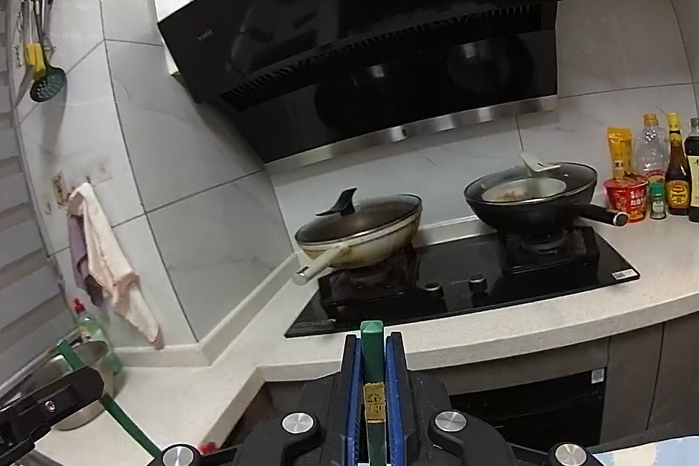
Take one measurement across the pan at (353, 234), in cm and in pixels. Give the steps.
Actual span ≈ 29.3 cm
Edge pixels: (298, 244), (421, 209)
Span in the image = √((421 − 298)² + (244 − 209)²) = 128 px
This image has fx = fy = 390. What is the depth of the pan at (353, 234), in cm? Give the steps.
Distance from the camera = focal length × actual span ÷ span in the image = 390 × 29.3 ÷ 128 = 89.3 cm
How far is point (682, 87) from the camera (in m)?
0.853
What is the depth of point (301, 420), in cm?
7.4
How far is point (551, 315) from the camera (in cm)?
62.4
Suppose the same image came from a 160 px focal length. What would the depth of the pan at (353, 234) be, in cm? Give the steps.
Distance from the camera = focal length × actual span ÷ span in the image = 160 × 29.3 ÷ 128 = 36.6 cm
